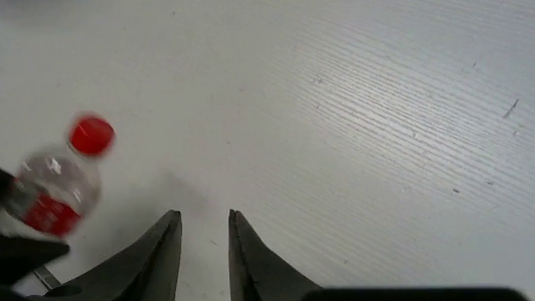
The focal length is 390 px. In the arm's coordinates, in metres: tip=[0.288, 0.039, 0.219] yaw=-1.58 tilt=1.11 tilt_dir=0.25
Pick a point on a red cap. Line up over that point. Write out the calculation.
Red cap: at (92, 133)
Going straight down, the gripper lands at: (326, 231)
Error right in the image ≈ -0.076 m
Error up in the image ≈ 0.046 m
Image right, in the arm's axes = (cos(yaw), sin(yaw)) = (cos(-1.58), sin(-1.58)) = (-0.009, -1.000)
Image up, in the arm's axes = (-sin(yaw), cos(yaw)) = (1.000, -0.009)
Move = error right × image right + error up × image up = -0.076 × (-0.009, -1.000) + 0.046 × (1.000, -0.009) = (0.047, 0.076) m
Target = tip + move = (0.288, 0.039) + (0.047, 0.076) = (0.335, 0.115) m
Distance to move = √(0.047² + 0.076²) = 0.089 m
Lined up before the move (within 0.02 m)? 0.089 ≥ 0.02, so no
